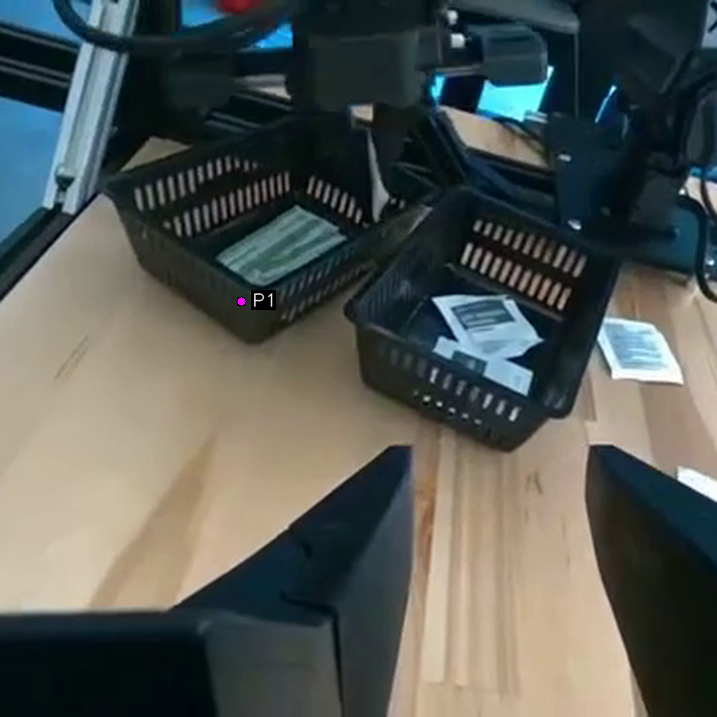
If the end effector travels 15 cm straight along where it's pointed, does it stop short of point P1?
yes
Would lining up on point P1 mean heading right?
no
